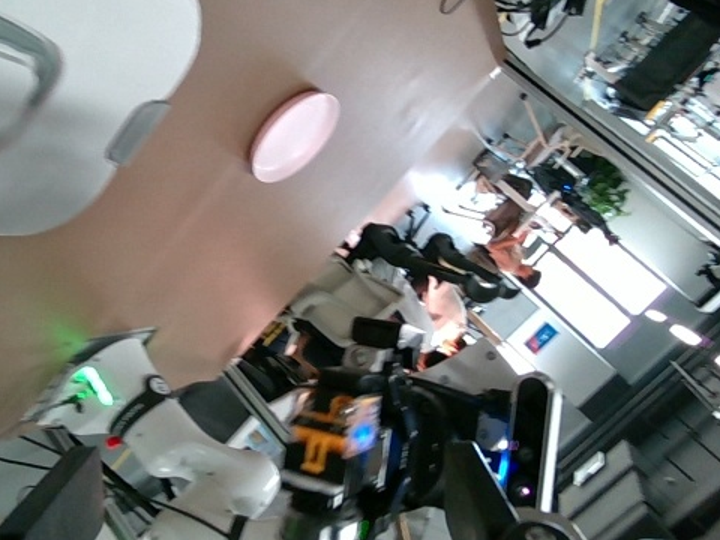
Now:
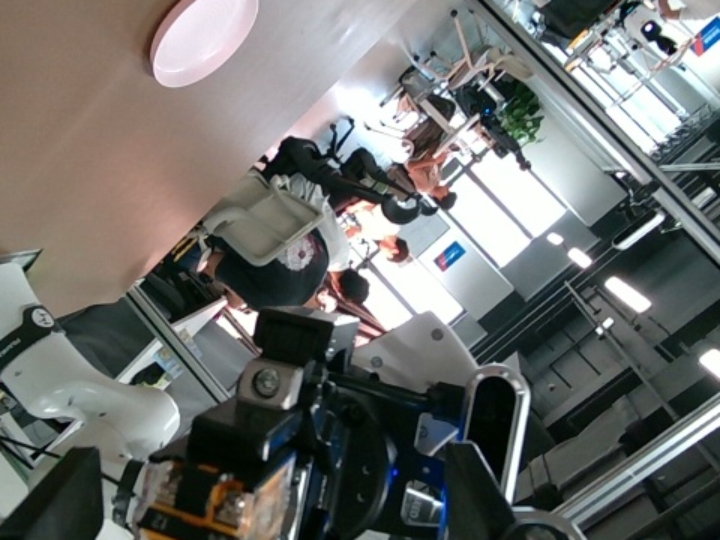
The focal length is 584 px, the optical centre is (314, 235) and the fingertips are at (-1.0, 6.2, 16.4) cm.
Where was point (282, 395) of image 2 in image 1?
[370, 363]
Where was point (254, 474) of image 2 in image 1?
[356, 394]
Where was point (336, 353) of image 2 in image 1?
[406, 346]
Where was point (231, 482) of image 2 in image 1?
[343, 398]
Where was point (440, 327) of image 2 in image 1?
[493, 351]
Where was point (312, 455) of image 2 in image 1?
[392, 420]
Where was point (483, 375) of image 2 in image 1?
[523, 378]
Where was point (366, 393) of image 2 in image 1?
[434, 391]
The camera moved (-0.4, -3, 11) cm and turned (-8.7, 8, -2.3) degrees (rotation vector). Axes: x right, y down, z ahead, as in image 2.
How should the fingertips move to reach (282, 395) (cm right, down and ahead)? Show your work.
Same point in image 1: (370, 363)
Lens distortion: small
Without the rotation = (370, 363) rotated by (8.7, -8, 2.3) degrees = (285, 272)
Parallax in y = 272 - 395 = -123 px
Pixels from centre = 272 - 235 = 37 px
Depth = (focal length * move down - pixels from centre * move ahead) / parallax = (584 * (-3) - 37 * 11) / (-123) = (-1752 - 407) / (-123) = -2159 / (-123) = 17.6 cm
Right of the camera = (x - centre x) * depth / focal length = (282 - 314) * 17.6 / 584 = -1.0 cm
Down from the camera = (y - centre y) * depth / focal length = (395 - 235) * 17.6 / 584 = 4.8 cm
Offset = (right, down, depth) - fingertips = (-1.0, 4.8, 17.6) - (-1.0, 6.2, 16.4) = (0.0, -1.4, 1.2) cm
If I closed now, would that point be between the fingertips? maybe
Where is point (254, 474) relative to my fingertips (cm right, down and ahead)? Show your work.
Same point in image 1: (356, 394)
Lens distortion: small
Without the rotation = (356, 394) rotated by (8.7, -8, 2.3) degrees = (270, 302)
Parallax in y = 302 - 474 = -172 px
Pixels from centre = 302 - 235 = 67 px
Depth = (focal length * move down - pixels from centre * move ahead) / parallax = (584 * (-3) - 67 * 11) / (-172) = (-1752 - 737) / (-172) = -2489 / (-172) = 14.5 cm
Right of the camera = (x - centre x) * depth / focal length = (254 - 314) * 14.5 / 584 = -1.5 cm
Down from the camera = (y - centre y) * depth / focal length = (474 - 235) * 14.5 / 584 = 5.9 cm
Offset = (right, down, depth) - fingertips = (-1.5, 5.9, 14.5) - (-1.0, 6.2, 16.4) = (-0.5, -0.3, -1.9) cm
If I closed now, would that point be between the fingertips? yes
